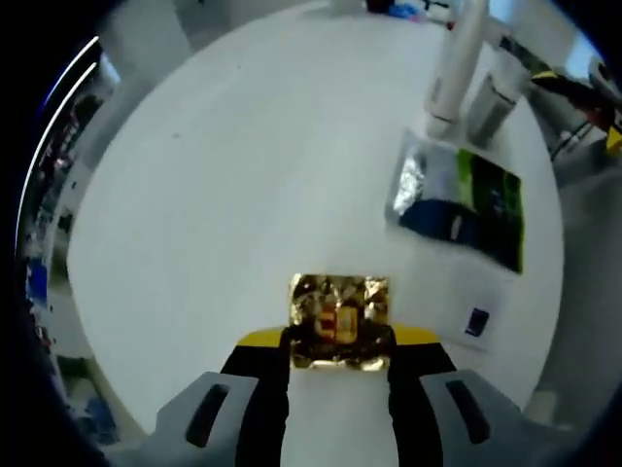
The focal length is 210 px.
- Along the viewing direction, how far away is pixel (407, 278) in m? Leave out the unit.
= 0.148
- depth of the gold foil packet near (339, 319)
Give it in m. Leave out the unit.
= 0.118
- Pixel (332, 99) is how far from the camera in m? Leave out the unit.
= 0.212
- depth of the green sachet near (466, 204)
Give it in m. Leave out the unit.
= 0.156
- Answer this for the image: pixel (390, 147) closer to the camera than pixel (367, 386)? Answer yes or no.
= No
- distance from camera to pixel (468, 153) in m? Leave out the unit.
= 0.172
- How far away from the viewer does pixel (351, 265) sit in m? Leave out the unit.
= 0.155
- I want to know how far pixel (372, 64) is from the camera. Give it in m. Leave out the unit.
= 0.240
